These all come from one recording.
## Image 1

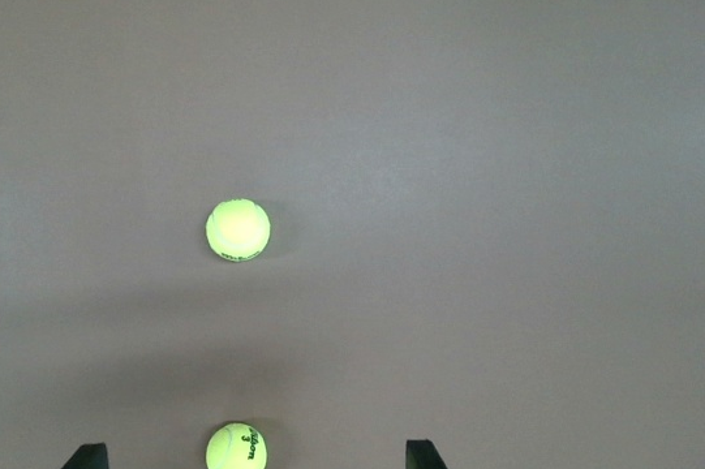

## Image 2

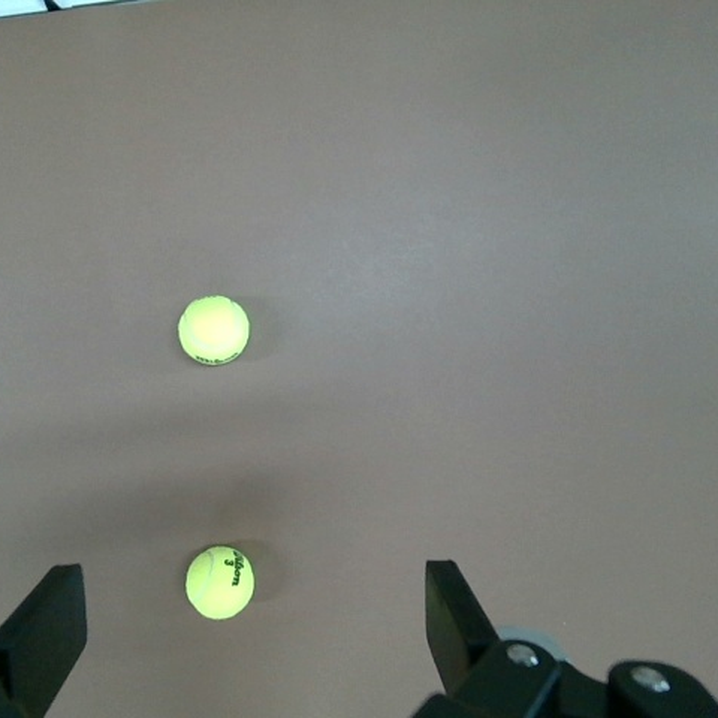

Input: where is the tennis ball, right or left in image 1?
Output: left
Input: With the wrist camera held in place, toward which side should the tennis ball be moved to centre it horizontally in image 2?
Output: right
